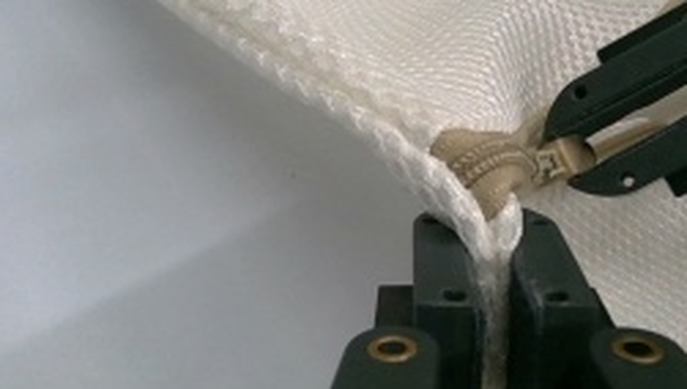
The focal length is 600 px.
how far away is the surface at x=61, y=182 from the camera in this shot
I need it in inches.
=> 5.2 in
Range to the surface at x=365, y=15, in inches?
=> 7.4 in
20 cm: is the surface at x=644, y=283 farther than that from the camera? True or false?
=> False
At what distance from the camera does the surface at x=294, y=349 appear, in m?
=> 0.127 m
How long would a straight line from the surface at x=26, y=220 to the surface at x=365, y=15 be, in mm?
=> 112 mm
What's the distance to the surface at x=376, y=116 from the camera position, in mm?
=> 105 mm
